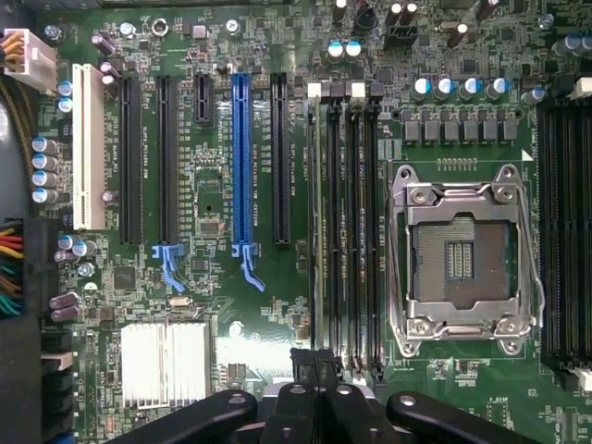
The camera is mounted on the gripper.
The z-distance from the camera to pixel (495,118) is 196 millimetres.
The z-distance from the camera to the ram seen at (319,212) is 195 millimetres.
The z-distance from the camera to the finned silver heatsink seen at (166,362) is 191 millimetres.
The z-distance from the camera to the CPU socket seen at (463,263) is 194 millimetres.
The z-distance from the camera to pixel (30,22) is 199 millimetres.
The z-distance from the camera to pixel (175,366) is 191 millimetres.
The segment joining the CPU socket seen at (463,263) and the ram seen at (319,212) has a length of 82 millimetres.
